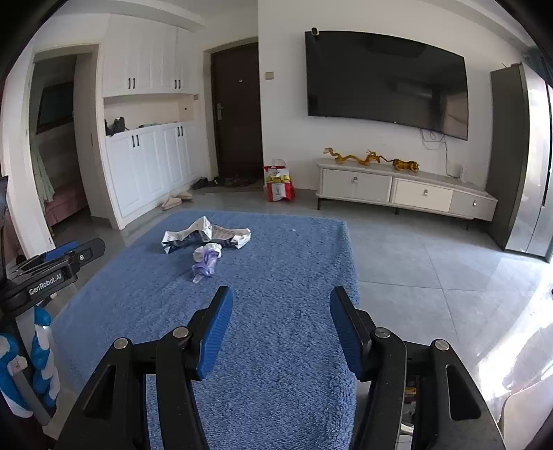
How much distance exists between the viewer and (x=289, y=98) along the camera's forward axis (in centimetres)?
172.1

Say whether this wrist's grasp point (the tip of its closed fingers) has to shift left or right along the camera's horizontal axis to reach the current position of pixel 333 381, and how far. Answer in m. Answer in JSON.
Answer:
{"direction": "right", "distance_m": 0.064}

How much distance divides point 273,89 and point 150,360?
7.273ft

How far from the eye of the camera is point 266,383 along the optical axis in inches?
8.66

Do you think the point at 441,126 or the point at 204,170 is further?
the point at 204,170

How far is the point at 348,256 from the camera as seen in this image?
0.433 m

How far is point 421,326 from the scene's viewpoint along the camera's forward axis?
2.394ft

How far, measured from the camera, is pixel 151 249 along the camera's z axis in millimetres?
500

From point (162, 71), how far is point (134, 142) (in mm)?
985

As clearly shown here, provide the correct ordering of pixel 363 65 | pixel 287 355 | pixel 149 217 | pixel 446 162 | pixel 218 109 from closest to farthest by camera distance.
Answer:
pixel 287 355 < pixel 363 65 < pixel 446 162 < pixel 149 217 < pixel 218 109

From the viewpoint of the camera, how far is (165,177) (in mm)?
2261

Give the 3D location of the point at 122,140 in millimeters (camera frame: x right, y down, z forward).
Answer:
(-1573, -954, 1534)

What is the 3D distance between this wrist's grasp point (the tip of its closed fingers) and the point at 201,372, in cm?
7.5

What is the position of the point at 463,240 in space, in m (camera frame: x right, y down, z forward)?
(1.548, 0.035, 1.311)

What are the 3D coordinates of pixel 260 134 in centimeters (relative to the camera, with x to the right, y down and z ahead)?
(-27.0, -133.2, 258.2)

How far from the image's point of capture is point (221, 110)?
2586 mm

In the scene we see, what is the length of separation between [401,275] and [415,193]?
85.9cm

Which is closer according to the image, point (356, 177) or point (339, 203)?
point (356, 177)

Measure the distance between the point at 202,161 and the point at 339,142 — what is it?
195.9 cm

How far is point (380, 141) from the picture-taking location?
1.642 m

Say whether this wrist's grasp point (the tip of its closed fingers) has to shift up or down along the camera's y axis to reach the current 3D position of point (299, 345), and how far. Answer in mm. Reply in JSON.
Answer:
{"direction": "down", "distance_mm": 116}

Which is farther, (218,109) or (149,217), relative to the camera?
(218,109)

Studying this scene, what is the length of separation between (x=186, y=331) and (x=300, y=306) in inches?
10.99

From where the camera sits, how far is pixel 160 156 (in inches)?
82.84

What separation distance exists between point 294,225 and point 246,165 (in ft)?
8.308

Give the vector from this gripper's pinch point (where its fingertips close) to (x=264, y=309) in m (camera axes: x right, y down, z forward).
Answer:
(-0.027, 0.083, 0.203)

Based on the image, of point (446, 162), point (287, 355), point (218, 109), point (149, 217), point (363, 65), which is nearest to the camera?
point (287, 355)
